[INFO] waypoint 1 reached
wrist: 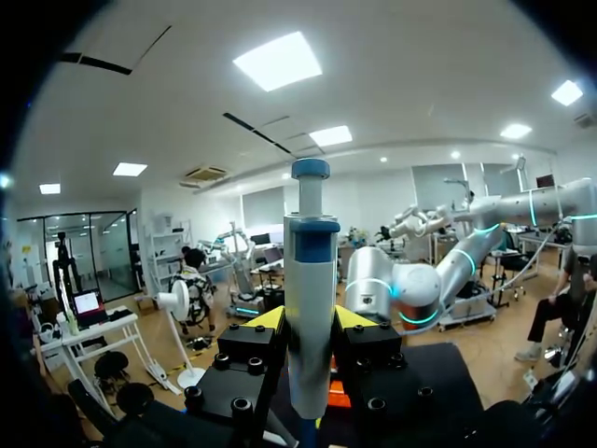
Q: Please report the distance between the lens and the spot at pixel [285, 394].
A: 0.46 m.
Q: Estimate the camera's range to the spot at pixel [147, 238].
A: 3.35 m.
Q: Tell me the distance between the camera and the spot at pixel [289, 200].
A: 5.68 m.
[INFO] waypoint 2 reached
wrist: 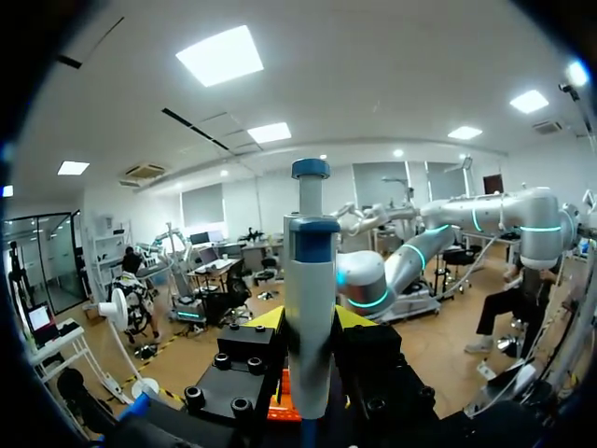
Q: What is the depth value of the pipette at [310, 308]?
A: 0.09 m.
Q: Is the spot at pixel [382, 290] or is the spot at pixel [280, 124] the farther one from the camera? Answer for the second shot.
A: The spot at pixel [280, 124].
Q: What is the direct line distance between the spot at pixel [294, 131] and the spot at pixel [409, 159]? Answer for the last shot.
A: 3.50 m.
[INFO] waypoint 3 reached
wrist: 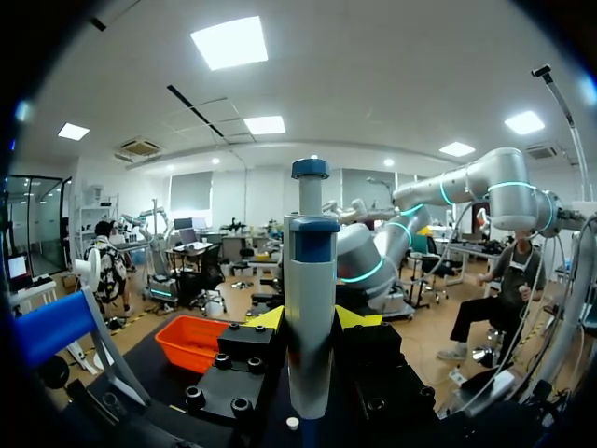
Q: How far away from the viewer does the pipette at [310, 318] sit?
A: 0.09 m.
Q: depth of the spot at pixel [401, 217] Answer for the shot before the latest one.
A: 1.90 m.
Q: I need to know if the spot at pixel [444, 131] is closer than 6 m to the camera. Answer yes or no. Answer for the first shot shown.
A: Yes.
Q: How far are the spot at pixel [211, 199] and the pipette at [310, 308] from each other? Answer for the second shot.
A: 6.01 m.
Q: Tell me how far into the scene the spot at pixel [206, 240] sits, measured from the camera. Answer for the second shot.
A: 5.25 m.
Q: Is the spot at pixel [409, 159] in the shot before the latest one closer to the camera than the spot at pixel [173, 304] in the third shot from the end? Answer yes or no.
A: No.
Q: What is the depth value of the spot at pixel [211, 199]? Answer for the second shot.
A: 5.28 m.
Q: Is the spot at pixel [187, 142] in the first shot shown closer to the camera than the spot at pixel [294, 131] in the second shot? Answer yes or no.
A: Yes.
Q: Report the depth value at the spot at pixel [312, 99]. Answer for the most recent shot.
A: 2.09 m.
